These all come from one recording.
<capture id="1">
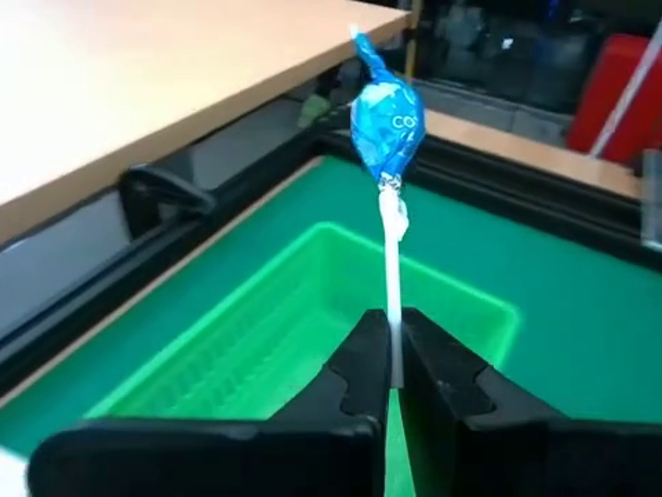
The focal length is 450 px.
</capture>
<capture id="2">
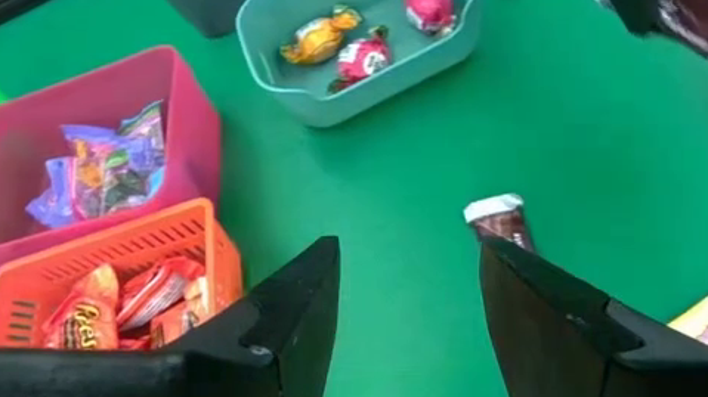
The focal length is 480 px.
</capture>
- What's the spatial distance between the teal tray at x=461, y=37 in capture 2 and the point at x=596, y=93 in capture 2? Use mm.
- about 87 mm
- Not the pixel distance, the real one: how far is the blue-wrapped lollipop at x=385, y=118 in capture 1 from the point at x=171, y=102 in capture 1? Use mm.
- about 380 mm
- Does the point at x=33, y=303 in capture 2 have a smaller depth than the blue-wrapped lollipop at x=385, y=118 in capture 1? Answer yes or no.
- no
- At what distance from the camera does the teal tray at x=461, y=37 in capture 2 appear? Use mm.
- about 291 mm
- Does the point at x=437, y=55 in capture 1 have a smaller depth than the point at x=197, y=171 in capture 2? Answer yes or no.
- no
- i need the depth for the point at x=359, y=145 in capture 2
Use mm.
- about 320 mm
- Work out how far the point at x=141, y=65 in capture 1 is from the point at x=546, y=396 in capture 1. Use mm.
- about 505 mm
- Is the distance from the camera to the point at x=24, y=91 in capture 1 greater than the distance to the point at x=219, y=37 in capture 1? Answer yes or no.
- no
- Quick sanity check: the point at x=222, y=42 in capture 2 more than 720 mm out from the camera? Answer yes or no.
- no
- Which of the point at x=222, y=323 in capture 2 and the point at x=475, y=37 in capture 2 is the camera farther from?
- the point at x=475, y=37 in capture 2
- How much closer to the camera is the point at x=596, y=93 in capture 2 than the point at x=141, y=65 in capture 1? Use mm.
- 215 mm
